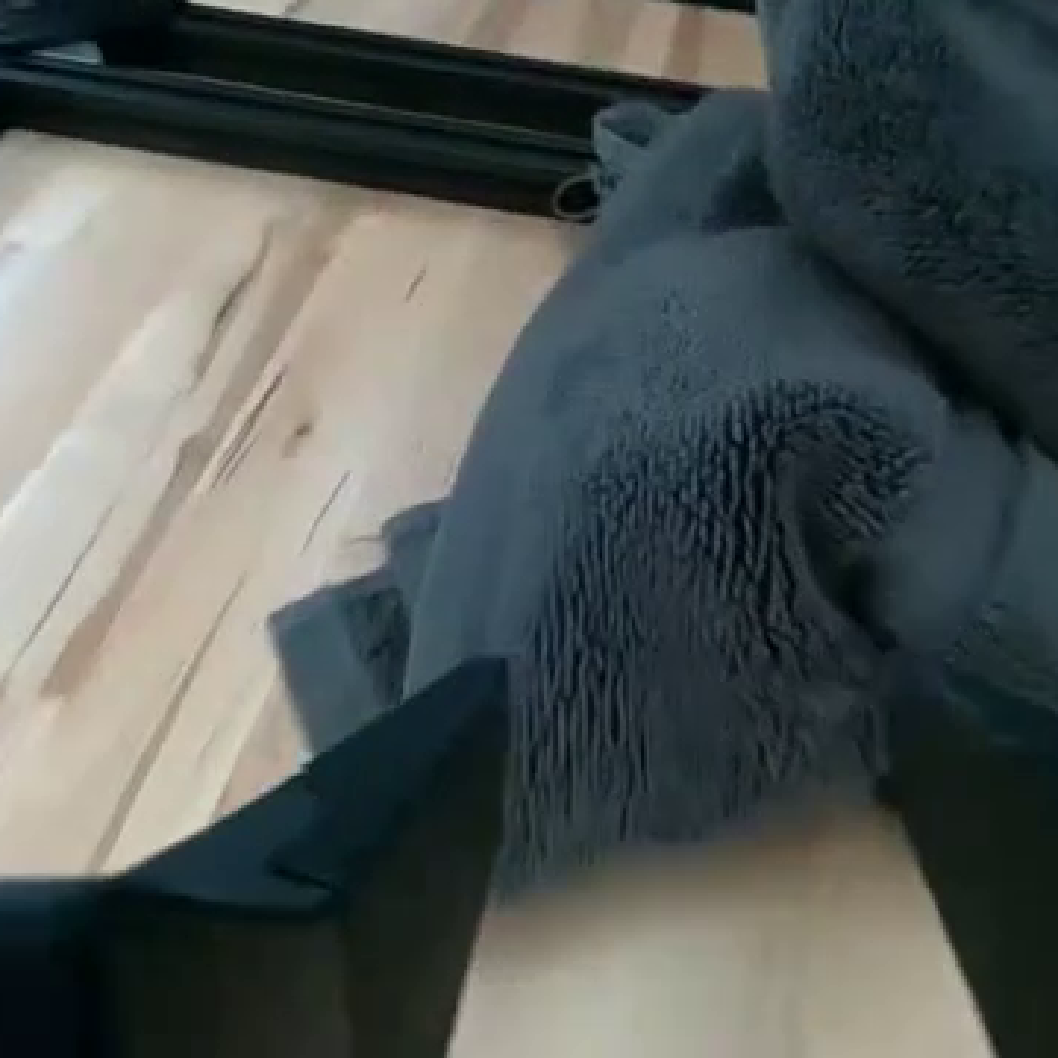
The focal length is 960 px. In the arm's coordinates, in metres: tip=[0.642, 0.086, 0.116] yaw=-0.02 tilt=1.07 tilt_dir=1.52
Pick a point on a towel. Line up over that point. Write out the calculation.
Towel: at (909, 442)
Spot straight below the gripper: (636, 1021)
Offset right in the image ≈ 0.038 m
Offset up in the image ≈ 0.059 m
Image right, in the arm's axes = (cos(yaw), sin(yaw)) = (cos(-0.02), sin(-0.02)) = (1.000, -0.020)
Image up, in the arm's axes = (-sin(yaw), cos(yaw)) = (0.020, 1.000)
Move = offset right * image right + offset up * image up = 0.038 * (1.000, -0.020) + 0.059 * (0.020, 1.000) = (0.039, 0.058) m
Goal = tip + move = (0.642, 0.086) + (0.039, 0.058) = (0.681, 0.144) m
Distance to move = sqrt(0.039^2 + 0.058^2) = 0.070 m
Lined up before the move (within 0.02 m)? 0.070 >= 0.02, so no
